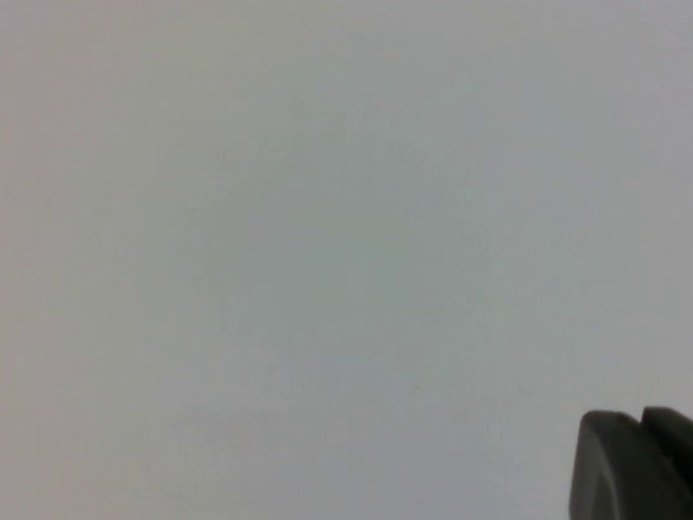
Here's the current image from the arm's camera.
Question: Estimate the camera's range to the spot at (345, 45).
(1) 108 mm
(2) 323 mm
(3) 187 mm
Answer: 2

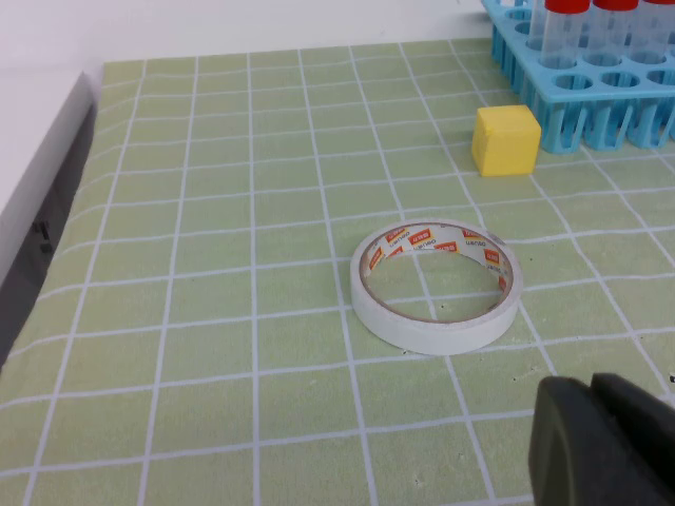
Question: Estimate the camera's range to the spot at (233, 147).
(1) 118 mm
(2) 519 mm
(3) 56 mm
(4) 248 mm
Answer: 2

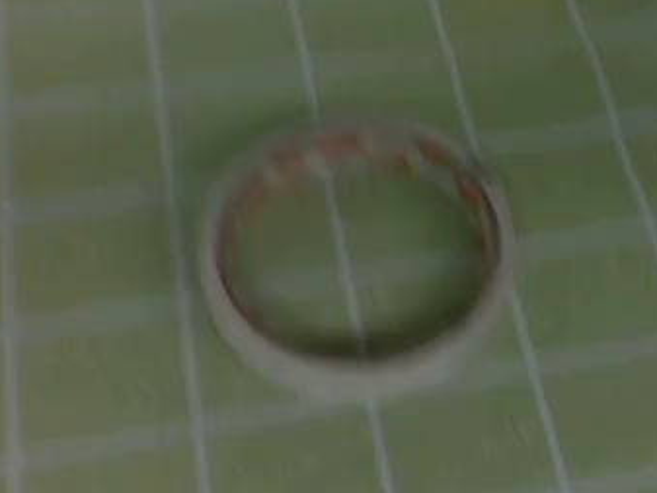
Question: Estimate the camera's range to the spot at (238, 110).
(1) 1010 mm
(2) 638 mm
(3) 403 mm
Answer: 3

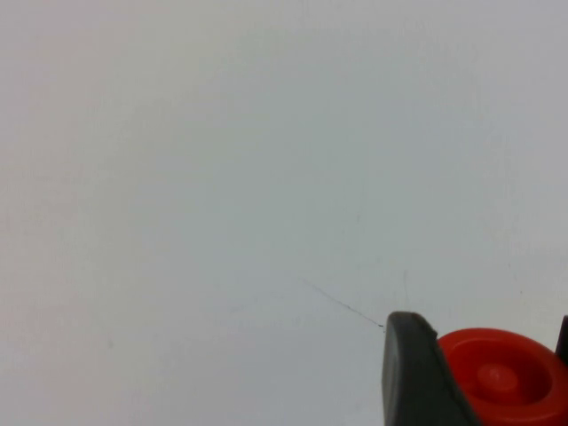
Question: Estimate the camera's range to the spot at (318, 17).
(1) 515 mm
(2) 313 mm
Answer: 1

